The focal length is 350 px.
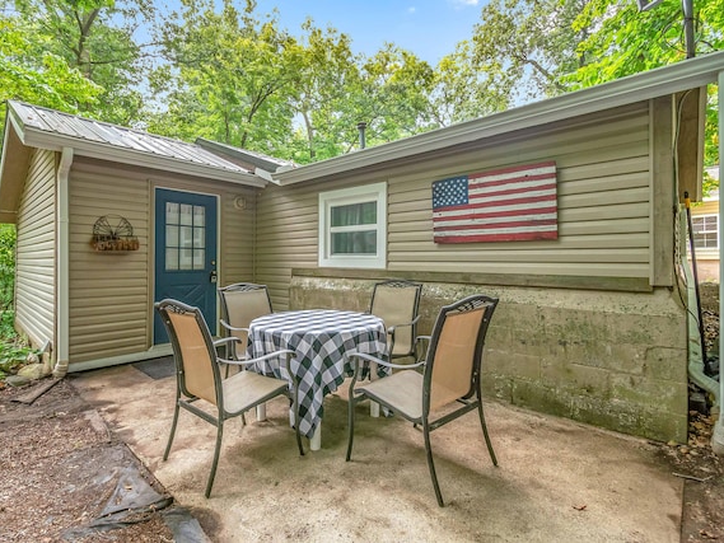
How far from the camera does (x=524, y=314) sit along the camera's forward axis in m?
3.11

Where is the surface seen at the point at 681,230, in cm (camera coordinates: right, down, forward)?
(341, -44, 387)

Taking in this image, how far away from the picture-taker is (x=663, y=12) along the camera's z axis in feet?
15.3

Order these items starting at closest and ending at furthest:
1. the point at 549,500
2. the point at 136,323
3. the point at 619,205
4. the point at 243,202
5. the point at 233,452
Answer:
the point at 549,500
the point at 233,452
the point at 619,205
the point at 136,323
the point at 243,202

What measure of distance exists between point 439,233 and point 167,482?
3.03m

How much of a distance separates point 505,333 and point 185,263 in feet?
13.9

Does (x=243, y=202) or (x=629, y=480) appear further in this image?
(x=243, y=202)

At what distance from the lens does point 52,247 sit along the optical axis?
159 inches

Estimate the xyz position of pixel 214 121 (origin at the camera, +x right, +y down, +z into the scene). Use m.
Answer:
(-4.78, -4.86, 11.33)

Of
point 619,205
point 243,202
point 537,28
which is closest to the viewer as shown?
point 619,205

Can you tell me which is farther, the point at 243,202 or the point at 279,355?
the point at 243,202

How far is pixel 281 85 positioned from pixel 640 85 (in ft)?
37.6

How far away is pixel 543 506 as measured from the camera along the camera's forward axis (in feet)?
5.89

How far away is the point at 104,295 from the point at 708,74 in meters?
5.74

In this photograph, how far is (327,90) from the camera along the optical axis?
40.8ft

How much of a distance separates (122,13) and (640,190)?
1376 centimetres

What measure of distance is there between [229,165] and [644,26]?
6.08m

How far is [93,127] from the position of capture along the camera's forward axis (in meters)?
4.60

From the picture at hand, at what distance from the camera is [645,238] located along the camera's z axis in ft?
8.57

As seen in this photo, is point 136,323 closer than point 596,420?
No

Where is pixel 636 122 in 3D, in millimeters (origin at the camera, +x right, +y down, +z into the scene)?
(2004, -1089, 2635)

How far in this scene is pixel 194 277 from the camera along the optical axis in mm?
5013

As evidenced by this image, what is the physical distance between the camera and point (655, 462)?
2239 millimetres
